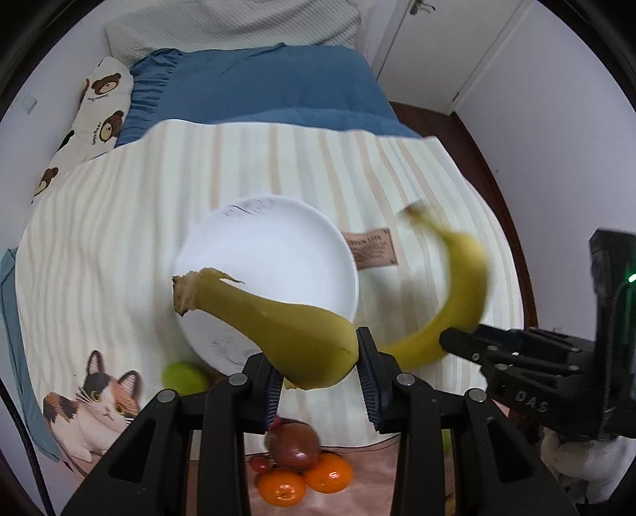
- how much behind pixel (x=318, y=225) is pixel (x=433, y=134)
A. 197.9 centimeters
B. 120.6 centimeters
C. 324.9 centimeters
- B
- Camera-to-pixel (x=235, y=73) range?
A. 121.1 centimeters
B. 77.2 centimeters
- B
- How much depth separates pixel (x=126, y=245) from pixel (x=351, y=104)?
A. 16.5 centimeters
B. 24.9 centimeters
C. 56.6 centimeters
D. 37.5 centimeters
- C
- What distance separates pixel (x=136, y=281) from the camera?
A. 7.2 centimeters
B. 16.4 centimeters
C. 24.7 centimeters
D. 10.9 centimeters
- C
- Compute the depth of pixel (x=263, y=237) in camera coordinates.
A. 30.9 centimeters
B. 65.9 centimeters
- A
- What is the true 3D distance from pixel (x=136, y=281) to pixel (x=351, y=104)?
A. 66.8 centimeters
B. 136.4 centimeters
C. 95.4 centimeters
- C
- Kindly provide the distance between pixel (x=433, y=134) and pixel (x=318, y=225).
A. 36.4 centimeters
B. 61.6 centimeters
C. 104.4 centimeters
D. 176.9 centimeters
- D
